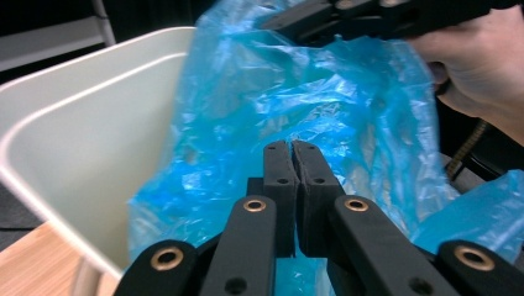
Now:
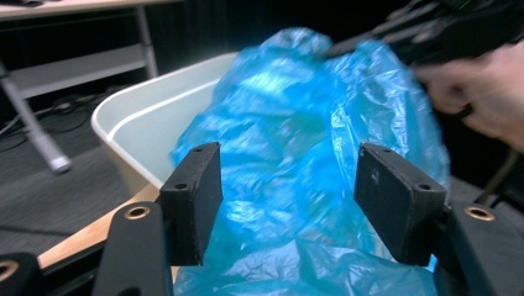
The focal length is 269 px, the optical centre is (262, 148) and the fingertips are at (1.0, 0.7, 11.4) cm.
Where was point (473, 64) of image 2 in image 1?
[458, 36]
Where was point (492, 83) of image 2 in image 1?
[479, 59]
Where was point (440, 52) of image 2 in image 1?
[417, 21]
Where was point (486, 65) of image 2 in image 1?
[473, 37]
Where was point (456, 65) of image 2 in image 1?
[437, 38]
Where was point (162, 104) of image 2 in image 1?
[89, 91]
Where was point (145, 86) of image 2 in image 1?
[57, 71]
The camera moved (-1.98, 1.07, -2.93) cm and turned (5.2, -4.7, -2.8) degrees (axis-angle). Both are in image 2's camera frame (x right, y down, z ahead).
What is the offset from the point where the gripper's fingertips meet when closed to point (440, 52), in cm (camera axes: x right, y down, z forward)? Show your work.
In image 1: (417, 21)
Lens distortion: small
Without the rotation = (417, 21) rotated by (-5.2, 4.7, 2.8) degrees = (447, 52)
Shift in x = 447 - 440 = 7 px, too small to triangulate
Depth ~ 18.5 cm
Right of the camera ~ 12.4 cm
Down from the camera ~ -6.7 cm
Offset = (right, down, depth) - fingertips = (12.4, -6.7, 18.5) - (1.0, 0.7, 11.4) = (11.4, -7.4, 7.1) cm
Between the fingers? no
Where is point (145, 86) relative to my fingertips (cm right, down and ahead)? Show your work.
In image 1: (57, 71)
Lens distortion: small
Without the rotation = (57, 71) rotated by (-5.2, 4.7, 2.8) degrees = (97, 92)
Shift in x = 97 - 145 = -48 px
Pixels from centre = 97 - 262 = -165 px
Depth = (focal length * move right - pixels from centre * move ahead) / shift = (269 * (-1.98) - (-165) * (-2.93)) / (-48) = (-532.62 - 483.45) / (-48) = -1016.07 / (-48) = 21.2 cm
Right of the camera = (x - centre x) * depth / focal length = (145 - 262) * 21.2 / 269 = -9.2 cm
Down from the camera = (y - centre y) * depth / focal length = (86 - 148) * 21.2 / 269 = -4.9 cm
Offset = (right, down, depth) - fingertips = (-9.2, -4.9, 21.2) - (1.0, 0.7, 11.4) = (-10.2, -5.6, 9.8) cm
Between the fingers? no
